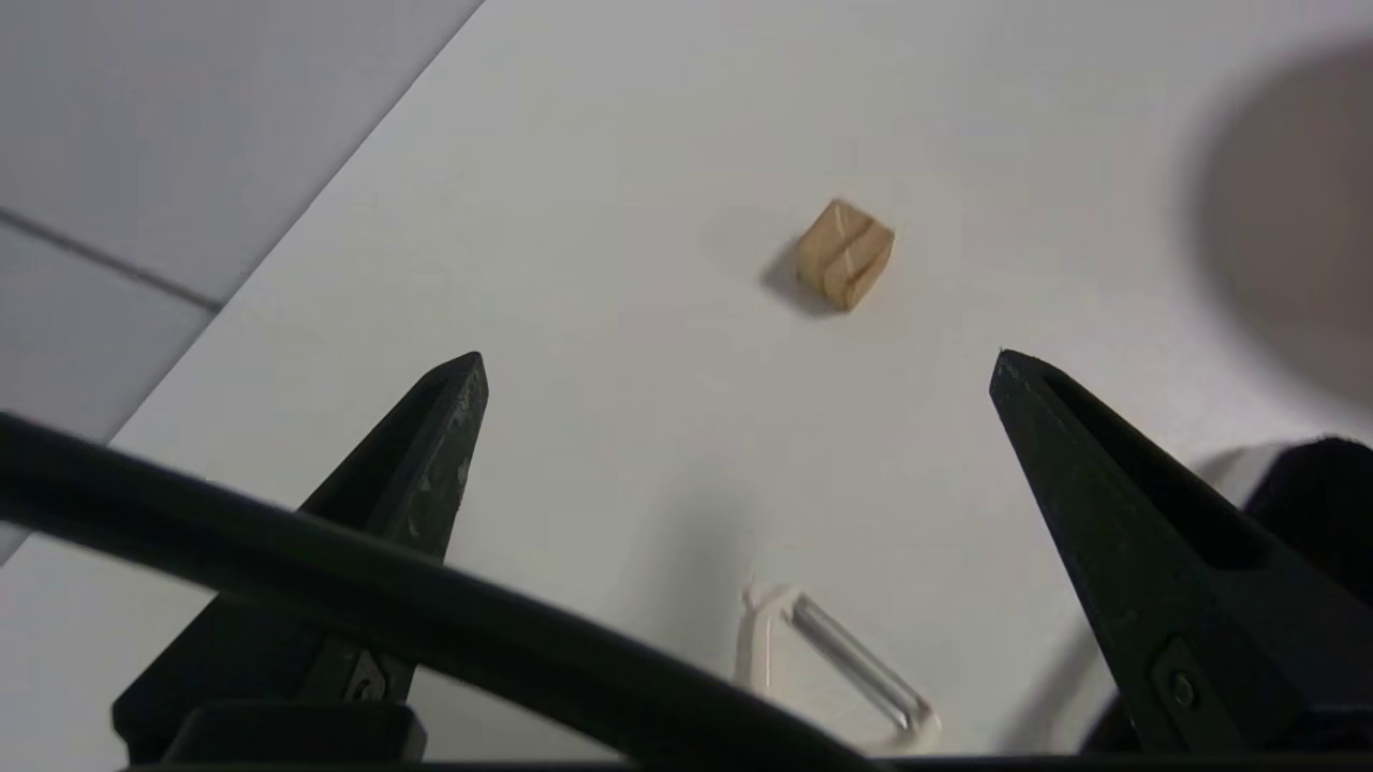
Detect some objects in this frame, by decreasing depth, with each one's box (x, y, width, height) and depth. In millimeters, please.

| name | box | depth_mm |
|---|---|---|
| small wooden block | [797, 199, 98, 112] | 236 |
| white plastic object | [738, 585, 203, 172] | 220 |

